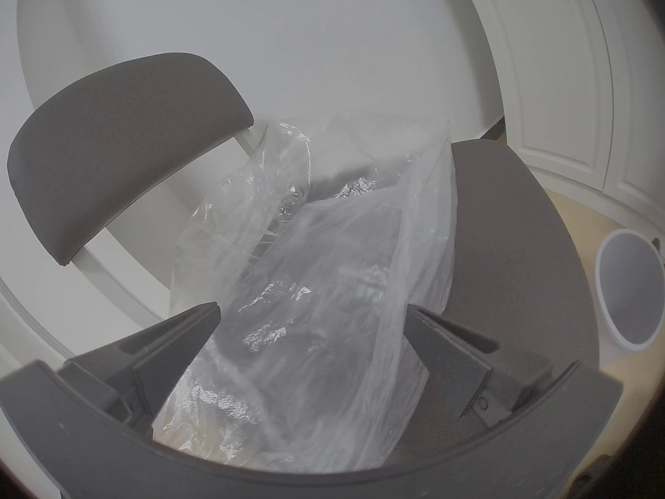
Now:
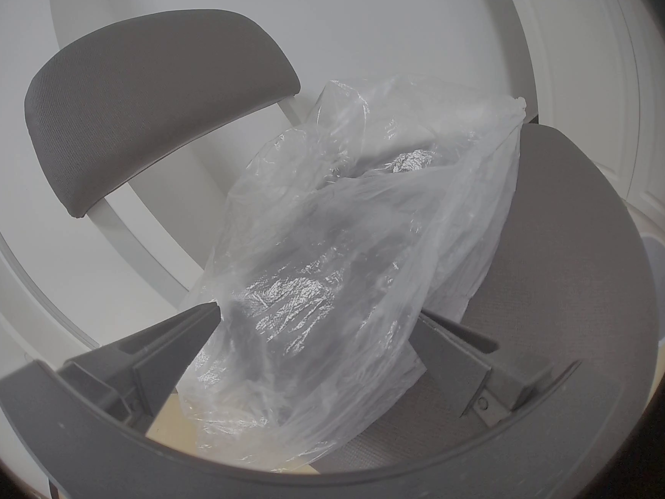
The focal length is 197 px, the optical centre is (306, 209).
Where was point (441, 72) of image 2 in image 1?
[402, 84]
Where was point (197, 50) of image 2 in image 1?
[154, 101]
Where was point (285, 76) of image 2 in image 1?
[238, 113]
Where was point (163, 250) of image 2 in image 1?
[140, 280]
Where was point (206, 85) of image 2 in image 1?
[163, 135]
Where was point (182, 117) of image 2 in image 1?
[143, 169]
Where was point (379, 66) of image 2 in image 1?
[338, 86]
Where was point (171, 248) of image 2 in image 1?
[147, 277]
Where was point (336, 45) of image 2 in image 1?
[294, 69]
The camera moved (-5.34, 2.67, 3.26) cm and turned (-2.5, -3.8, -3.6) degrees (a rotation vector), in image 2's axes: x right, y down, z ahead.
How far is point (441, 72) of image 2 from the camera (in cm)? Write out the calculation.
In image 1: (402, 84)
Lens distortion: too large to triangulate
Estimated depth ≈ 47.8 cm
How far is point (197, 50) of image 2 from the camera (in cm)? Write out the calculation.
In image 1: (154, 101)
Lens distortion: too large to triangulate
Estimated depth ≈ 18.8 cm
